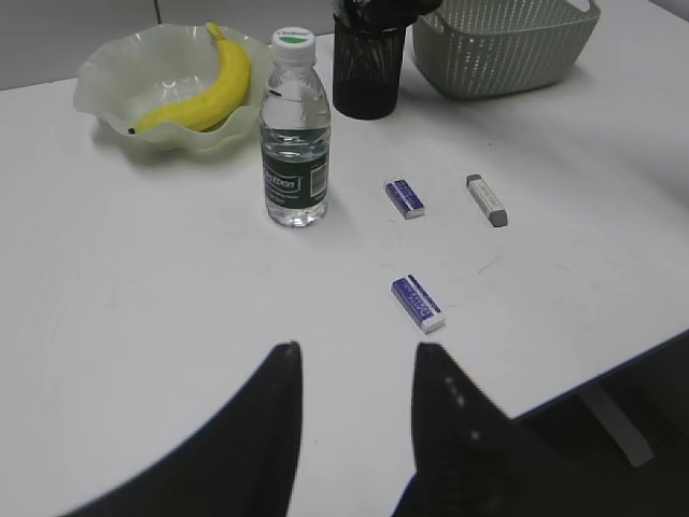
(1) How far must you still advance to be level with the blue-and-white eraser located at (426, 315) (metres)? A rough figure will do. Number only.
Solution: 0.27
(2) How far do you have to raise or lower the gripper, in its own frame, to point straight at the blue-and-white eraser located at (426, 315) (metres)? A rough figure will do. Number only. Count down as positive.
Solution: 0.13
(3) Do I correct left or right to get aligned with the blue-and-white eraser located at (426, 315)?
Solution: right
